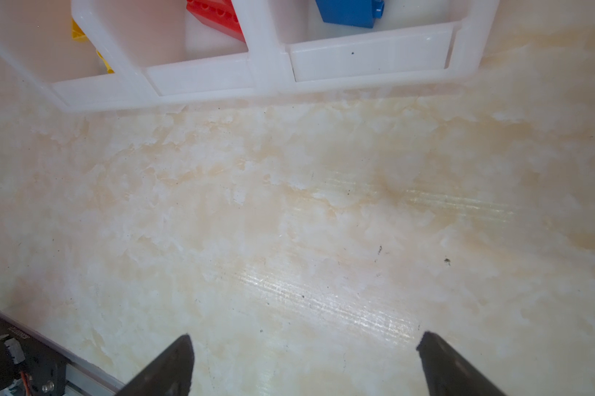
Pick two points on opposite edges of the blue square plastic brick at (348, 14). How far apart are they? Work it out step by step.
Actual size ≈ 4.3 cm
Edge pixels: (321, 14), (382, 14)
Size in pixels = 382 - 321 = 61 px
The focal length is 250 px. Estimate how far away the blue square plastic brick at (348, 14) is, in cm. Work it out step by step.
Distance = focal length · actual size / size in pixels = 250 · 4.3 / 61 = 17.6 cm
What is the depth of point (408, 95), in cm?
17.3
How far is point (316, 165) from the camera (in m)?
0.198
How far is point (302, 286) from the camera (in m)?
0.209
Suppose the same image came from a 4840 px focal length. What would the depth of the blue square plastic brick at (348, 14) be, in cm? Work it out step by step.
Distance = focal length · actual size / size in pixels = 4840 · 4.3 / 61 = 341.2 cm
